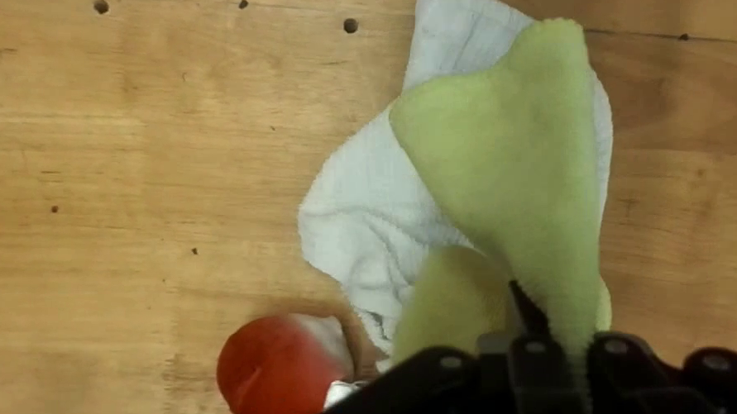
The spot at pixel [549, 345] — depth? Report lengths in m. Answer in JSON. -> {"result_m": 0.124}
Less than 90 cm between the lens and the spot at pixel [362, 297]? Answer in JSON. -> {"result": true}
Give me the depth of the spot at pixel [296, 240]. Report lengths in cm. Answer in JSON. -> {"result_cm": 40.8}
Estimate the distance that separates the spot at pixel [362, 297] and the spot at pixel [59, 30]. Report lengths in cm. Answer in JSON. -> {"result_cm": 25.9}
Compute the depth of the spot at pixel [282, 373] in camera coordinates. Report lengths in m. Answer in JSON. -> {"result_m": 0.336}
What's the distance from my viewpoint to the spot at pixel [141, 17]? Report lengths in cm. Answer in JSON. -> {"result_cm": 41.6}
